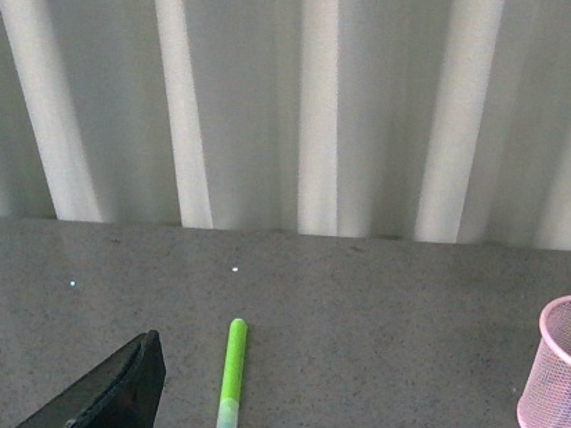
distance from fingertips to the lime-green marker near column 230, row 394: 366 millimeters
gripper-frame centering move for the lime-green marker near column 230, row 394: 89 millimeters to the left, 258 millimeters down
